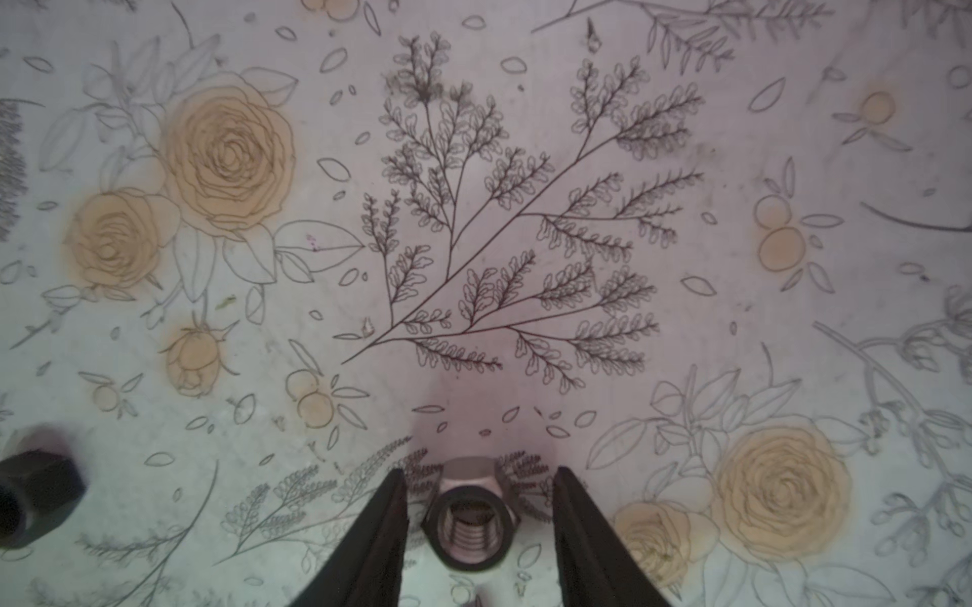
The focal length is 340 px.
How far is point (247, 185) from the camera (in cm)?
9.8
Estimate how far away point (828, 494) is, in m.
0.099
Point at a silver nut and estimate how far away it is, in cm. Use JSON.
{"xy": [471, 523], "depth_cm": 10.1}
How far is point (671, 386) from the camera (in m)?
0.098
